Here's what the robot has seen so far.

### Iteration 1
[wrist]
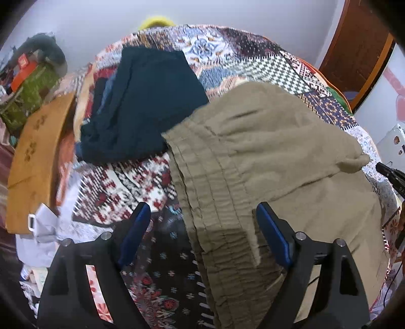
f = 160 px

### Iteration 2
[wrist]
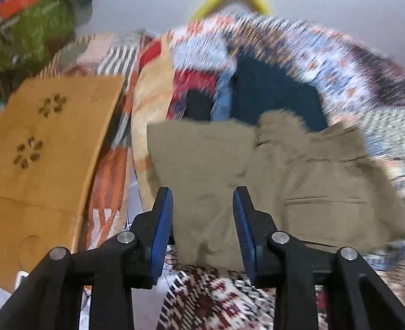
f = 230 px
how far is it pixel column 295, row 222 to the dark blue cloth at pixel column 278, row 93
About 21.8 cm
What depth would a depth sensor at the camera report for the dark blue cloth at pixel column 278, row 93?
About 35.6 cm
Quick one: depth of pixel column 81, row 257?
About 7.3 cm
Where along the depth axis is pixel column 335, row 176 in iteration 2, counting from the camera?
About 26.3 cm
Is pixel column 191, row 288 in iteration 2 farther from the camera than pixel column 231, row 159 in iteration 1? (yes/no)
Yes
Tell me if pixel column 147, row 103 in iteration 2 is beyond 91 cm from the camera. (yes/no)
No
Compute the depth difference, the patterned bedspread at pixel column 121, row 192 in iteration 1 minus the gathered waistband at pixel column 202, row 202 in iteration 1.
About 11.6 cm
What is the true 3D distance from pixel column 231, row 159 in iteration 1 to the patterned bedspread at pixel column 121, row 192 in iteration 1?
About 19.5 cm
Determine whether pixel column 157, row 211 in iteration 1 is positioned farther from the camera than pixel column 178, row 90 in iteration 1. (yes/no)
No
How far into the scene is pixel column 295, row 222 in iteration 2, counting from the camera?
About 23.8 cm
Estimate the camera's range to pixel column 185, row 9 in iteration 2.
About 110.2 cm
